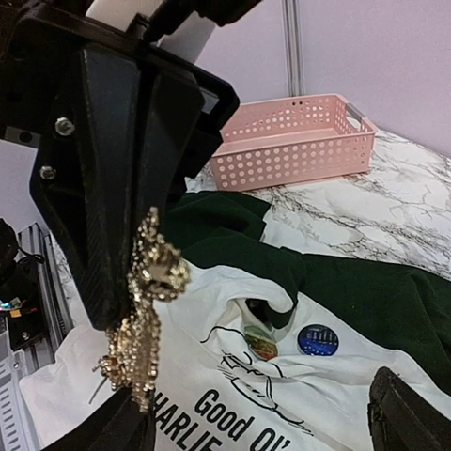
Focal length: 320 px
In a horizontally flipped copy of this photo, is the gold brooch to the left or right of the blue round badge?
Right.

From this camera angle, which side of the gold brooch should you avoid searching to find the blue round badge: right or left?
Left.

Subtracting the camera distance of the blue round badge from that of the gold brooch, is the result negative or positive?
Negative.

